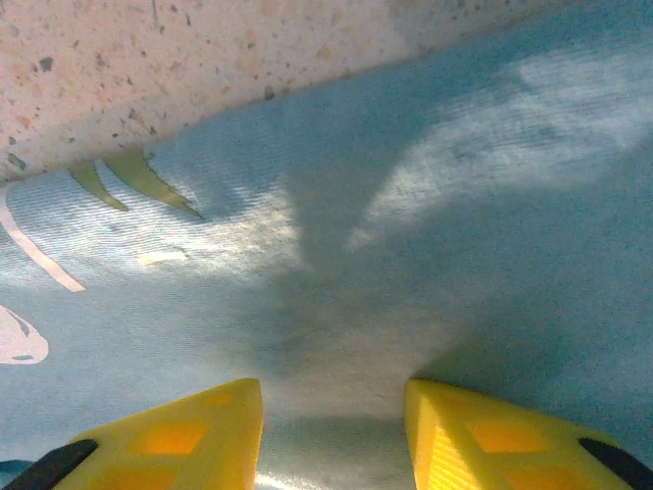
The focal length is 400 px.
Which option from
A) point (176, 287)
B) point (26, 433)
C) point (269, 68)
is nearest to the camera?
point (269, 68)

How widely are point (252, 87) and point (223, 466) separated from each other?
0.062 meters

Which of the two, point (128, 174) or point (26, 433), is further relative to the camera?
point (26, 433)

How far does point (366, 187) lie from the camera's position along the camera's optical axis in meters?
0.065

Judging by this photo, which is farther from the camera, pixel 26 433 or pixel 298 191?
pixel 26 433

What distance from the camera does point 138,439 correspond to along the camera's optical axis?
2.59 inches

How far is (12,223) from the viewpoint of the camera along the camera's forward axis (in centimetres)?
8.4

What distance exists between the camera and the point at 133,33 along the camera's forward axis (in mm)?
67

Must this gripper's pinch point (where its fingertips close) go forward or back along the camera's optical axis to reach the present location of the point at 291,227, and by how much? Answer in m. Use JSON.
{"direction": "back", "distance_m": 0.021}

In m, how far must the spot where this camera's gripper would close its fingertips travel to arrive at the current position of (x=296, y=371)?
0.012

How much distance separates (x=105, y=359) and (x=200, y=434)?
0.066m

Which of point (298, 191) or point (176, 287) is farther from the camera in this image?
point (176, 287)

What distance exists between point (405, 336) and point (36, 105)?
0.090 meters

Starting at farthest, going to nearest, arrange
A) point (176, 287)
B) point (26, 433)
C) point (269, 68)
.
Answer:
point (26, 433) > point (176, 287) > point (269, 68)

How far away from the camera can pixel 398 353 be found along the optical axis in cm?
8.7

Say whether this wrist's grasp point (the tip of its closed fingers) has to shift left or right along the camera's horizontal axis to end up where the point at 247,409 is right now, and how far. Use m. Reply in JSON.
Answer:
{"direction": "left", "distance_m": 0.017}

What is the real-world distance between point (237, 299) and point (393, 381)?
40mm

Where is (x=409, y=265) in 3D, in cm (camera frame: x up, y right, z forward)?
(-0.3, 1.5, 7.5)

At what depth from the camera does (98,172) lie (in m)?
0.071

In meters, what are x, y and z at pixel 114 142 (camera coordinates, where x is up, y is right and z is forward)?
(0.022, -0.043, 0.080)

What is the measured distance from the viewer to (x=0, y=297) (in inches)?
4.19

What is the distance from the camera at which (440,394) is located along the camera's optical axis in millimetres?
79

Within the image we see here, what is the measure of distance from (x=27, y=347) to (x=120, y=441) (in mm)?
86

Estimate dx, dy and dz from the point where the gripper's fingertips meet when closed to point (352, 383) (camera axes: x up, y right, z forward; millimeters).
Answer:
(2, 4, 3)

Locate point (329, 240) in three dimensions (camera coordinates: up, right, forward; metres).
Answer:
(0.002, 0.000, 0.074)

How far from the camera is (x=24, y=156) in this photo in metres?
0.089

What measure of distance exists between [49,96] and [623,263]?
10.9cm
